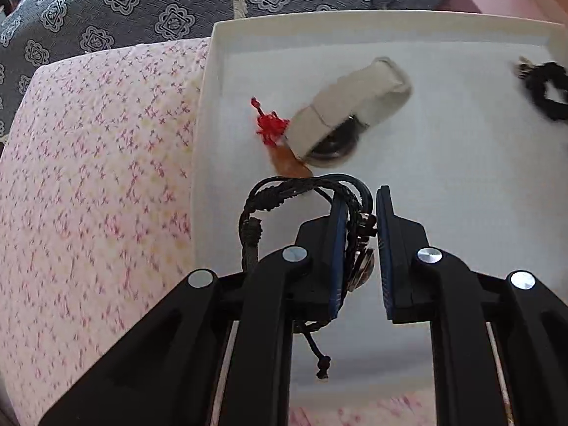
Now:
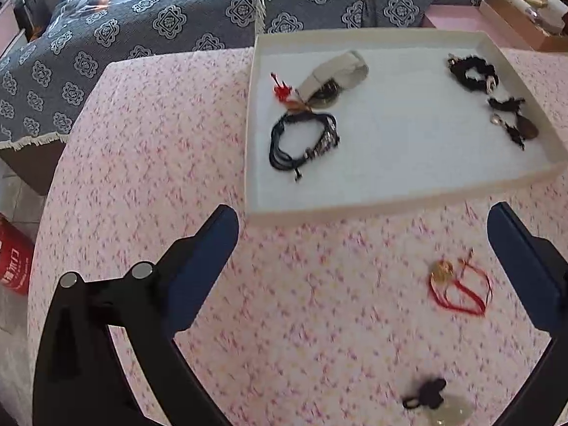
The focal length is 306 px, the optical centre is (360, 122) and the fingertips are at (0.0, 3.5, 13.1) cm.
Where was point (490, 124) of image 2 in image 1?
out of view
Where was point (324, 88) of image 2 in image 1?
[335, 134]
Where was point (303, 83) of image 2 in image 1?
[296, 116]
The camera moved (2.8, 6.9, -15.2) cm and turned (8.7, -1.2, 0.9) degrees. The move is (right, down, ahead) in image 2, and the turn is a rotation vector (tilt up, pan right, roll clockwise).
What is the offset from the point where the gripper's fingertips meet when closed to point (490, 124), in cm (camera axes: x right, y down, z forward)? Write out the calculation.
In image 1: out of view, so can't triangulate
Estimated depth ≈ 33.9 cm
Right of the camera ≈ 15.4 cm
Down from the camera ≈ 0.2 cm
From the fingertips = (right, down, depth) - fingertips = (15.4, 0.2, 33.9) - (0.0, 3.5, 13.1) = (15.4, -3.3, 20.8) cm
Between the fingers? no
